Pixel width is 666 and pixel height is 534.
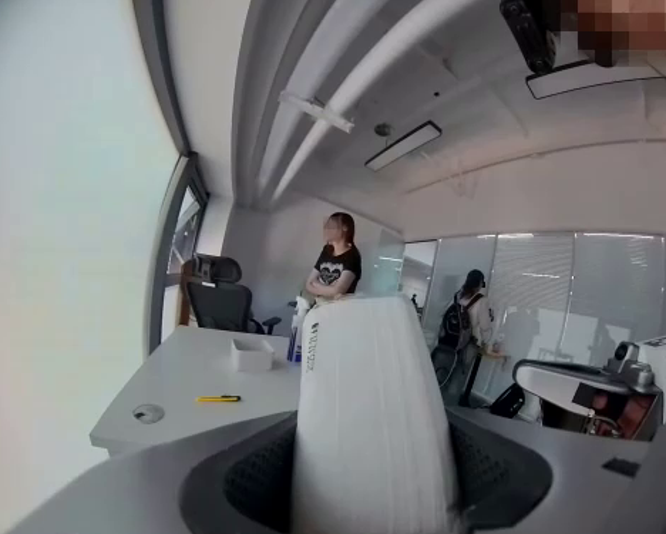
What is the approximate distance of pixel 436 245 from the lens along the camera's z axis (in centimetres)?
377.5

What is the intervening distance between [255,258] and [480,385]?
149.49 inches

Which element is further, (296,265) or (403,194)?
(403,194)

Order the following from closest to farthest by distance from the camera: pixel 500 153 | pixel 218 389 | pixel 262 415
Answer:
pixel 262 415 < pixel 218 389 < pixel 500 153

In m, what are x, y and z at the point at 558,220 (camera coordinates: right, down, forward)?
(2.790, -0.750, 1.855)

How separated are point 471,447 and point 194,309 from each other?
175.2cm

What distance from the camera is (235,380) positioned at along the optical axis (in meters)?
0.54

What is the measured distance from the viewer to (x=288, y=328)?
3540 millimetres

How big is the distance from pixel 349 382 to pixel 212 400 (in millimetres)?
522

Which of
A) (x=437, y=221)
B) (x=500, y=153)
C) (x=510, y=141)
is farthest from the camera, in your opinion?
(x=437, y=221)

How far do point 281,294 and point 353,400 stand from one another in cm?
358.3

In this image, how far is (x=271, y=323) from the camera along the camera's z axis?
5.421 feet

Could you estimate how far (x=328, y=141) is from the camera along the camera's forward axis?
3380mm

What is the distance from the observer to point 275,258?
138.99 inches

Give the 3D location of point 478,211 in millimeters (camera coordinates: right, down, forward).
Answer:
(2320, -996, 3016)

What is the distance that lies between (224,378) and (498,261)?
3.39 m

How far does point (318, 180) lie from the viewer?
153.41 inches

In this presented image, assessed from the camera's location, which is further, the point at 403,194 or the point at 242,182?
the point at 403,194

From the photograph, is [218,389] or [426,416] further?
[218,389]

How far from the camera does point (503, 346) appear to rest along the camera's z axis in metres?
2.13

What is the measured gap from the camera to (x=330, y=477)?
0.05m

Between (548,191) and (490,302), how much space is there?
1.80m

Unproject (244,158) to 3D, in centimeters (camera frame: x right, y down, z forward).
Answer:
(-81.6, -98.6, 188.4)
